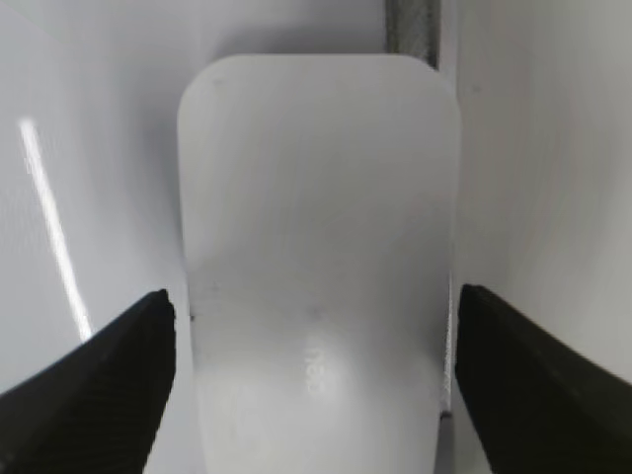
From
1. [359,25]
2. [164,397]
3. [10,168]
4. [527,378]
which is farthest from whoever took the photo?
[10,168]

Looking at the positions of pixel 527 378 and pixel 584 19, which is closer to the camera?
pixel 527 378

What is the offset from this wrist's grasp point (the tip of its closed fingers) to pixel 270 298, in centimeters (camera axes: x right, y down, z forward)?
(-1.1, -0.6, -0.2)

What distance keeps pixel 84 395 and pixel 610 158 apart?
0.154 meters

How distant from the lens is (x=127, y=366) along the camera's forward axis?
93 millimetres

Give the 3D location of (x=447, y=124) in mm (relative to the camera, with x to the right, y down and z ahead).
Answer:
(29, -21, 108)

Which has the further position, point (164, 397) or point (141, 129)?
point (141, 129)

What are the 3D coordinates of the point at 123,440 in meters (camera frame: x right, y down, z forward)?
(-0.036, 0.042, 0.092)

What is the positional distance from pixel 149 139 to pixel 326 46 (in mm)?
62

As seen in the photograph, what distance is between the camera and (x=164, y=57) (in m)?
0.144

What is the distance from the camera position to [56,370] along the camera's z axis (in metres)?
0.083

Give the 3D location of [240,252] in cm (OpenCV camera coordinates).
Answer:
(-1.9, 0.8, 11.6)

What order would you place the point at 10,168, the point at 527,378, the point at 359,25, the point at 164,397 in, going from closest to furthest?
1. the point at 527,378
2. the point at 164,397
3. the point at 359,25
4. the point at 10,168

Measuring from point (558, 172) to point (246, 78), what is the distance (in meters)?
0.103

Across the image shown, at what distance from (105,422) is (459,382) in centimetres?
7.9

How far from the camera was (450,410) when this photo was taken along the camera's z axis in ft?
0.551

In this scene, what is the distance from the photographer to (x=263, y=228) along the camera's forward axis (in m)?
0.114

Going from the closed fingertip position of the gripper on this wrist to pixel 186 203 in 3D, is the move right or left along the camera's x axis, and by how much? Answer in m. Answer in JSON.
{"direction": "left", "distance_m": 0.029}

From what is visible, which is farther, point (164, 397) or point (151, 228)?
point (151, 228)

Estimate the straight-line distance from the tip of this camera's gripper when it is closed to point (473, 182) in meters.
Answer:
0.071

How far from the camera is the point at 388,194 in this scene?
0.112 m

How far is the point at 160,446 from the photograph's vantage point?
188mm

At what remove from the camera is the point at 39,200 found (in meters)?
0.161

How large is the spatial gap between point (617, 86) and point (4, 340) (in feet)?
0.728

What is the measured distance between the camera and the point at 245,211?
113 mm

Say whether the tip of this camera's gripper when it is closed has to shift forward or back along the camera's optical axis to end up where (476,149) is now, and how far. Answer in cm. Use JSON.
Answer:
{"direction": "forward", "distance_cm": 3.0}

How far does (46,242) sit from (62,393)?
105 millimetres
